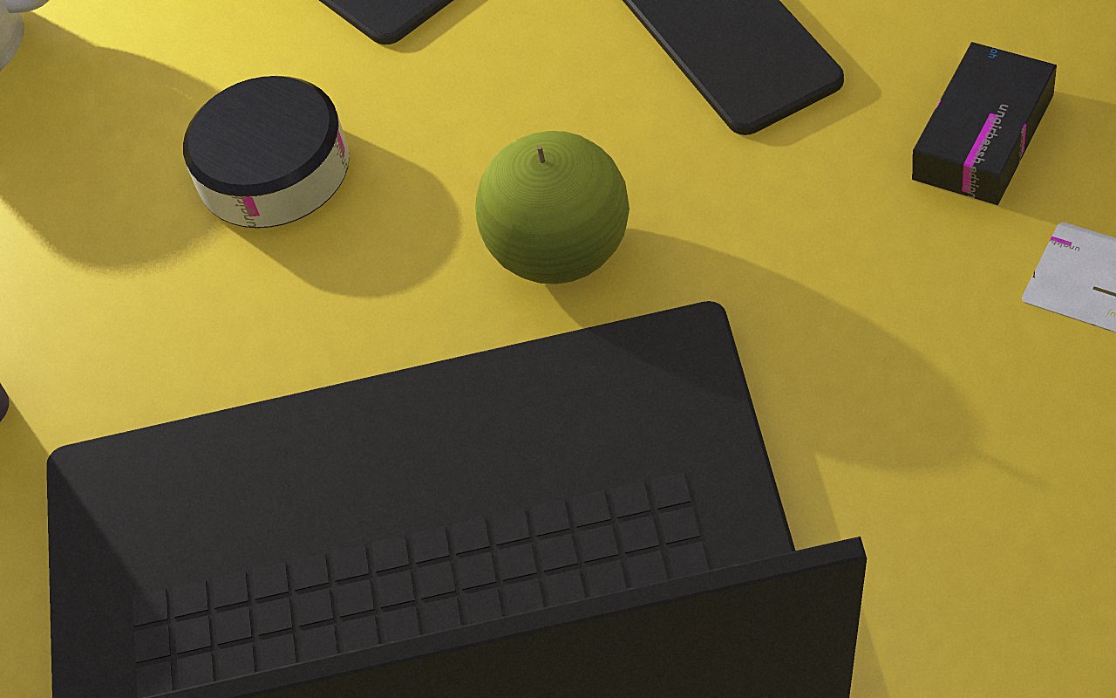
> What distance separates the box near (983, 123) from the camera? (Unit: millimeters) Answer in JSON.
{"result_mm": 992}
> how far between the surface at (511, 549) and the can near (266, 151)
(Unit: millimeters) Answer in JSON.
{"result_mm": 272}
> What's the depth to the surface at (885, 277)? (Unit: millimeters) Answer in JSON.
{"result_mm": 975}
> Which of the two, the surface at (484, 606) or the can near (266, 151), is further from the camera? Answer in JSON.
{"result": "can near (266, 151)"}
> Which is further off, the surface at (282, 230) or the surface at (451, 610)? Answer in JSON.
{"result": "surface at (282, 230)"}
